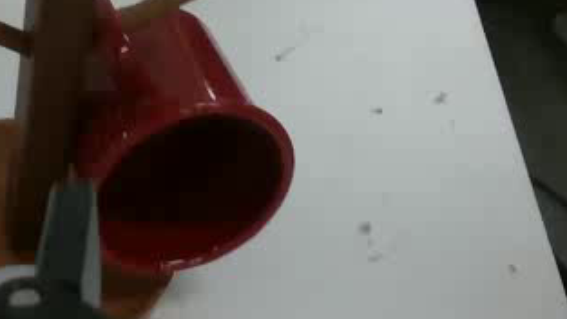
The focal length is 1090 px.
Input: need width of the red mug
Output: 9.4 centimetres
